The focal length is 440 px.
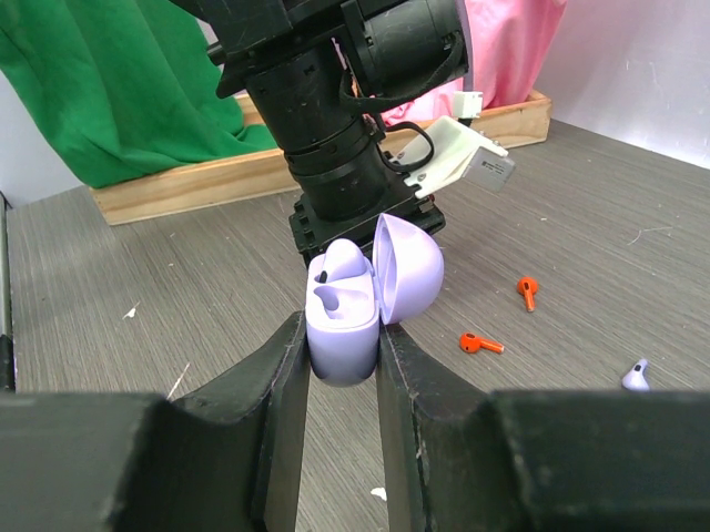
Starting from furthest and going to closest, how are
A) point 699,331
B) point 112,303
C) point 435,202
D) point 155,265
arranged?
point 435,202 → point 155,265 → point 112,303 → point 699,331

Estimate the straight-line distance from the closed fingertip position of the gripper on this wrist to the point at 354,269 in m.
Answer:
0.025

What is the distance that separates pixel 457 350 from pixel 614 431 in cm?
31.1

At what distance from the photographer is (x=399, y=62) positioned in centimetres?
22.3

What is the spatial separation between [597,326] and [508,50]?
1.097 feet

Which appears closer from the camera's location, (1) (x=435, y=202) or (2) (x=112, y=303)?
(2) (x=112, y=303)

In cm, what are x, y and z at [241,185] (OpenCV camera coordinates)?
(-12.9, -10.3, 52.4)

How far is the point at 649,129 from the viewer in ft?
1.793

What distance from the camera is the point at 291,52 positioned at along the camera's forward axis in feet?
0.740

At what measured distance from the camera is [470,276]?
1.289ft

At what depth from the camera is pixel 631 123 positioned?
0.562 metres

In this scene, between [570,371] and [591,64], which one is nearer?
[570,371]

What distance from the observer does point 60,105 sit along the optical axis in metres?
0.420

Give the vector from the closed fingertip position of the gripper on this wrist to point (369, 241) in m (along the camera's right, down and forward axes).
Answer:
(0.016, -0.038, 0.143)

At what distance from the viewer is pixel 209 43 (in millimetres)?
615

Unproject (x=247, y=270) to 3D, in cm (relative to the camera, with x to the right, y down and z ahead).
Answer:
(-10.0, 0.0, 43.2)

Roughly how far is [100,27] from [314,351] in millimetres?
509

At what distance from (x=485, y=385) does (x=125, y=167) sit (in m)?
0.424

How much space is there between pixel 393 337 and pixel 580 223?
392mm

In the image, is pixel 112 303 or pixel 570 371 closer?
pixel 570 371

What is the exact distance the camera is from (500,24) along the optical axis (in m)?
0.470

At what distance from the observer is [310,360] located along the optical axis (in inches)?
5.00

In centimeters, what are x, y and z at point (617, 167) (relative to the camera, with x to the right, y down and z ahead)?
(31.5, -12.1, 50.7)

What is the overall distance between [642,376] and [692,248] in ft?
0.584

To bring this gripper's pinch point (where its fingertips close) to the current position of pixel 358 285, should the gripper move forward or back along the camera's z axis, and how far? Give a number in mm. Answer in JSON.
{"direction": "back", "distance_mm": 22}

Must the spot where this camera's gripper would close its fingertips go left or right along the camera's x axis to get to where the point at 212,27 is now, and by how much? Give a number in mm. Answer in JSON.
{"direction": "left", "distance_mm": 61}

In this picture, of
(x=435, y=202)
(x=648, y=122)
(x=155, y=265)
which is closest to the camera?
(x=155, y=265)
